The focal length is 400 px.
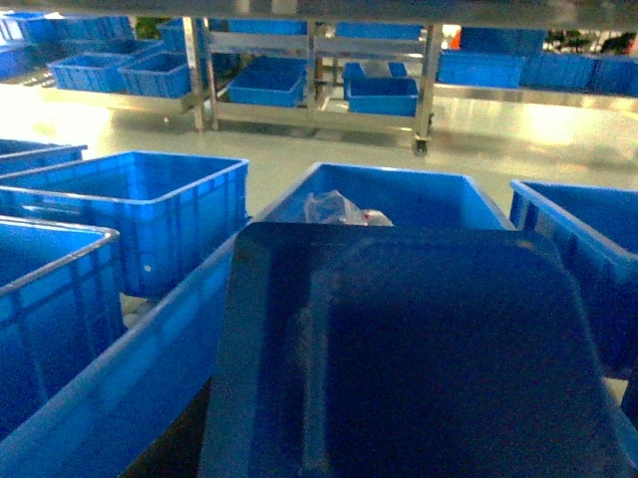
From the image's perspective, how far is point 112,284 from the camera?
0.47m

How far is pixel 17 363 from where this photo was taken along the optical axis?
353mm

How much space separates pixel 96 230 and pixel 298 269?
1.485ft

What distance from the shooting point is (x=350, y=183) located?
915mm

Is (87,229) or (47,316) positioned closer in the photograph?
(47,316)

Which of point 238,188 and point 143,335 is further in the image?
point 238,188

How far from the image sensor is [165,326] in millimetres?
308

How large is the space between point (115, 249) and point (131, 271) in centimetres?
16.7

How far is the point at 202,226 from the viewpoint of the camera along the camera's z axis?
2.434ft

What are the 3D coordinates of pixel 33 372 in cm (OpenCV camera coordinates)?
(-27.4, 11.5, 37.1)

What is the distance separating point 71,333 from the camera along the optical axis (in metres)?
0.41

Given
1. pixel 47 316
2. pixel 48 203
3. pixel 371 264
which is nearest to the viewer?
pixel 371 264

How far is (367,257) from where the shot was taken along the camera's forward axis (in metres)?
0.09

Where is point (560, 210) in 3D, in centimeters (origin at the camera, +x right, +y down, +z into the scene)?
(36.4, -6.1, 63.1)

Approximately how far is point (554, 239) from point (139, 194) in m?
0.90

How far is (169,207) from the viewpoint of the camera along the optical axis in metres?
0.62

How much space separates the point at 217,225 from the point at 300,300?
0.75m
